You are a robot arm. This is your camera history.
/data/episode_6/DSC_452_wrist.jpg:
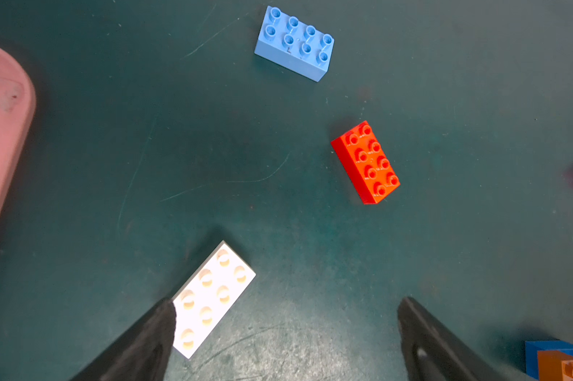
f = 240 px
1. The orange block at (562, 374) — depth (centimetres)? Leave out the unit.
22.1
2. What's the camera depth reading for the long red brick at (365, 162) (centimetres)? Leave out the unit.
20.7
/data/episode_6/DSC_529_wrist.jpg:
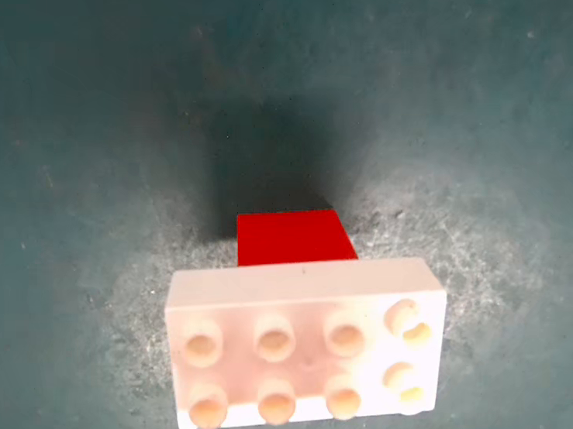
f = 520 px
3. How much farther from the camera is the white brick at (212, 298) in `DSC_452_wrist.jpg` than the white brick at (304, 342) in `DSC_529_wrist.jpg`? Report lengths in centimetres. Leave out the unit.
4.7
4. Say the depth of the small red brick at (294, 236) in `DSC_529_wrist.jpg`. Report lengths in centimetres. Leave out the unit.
14.7
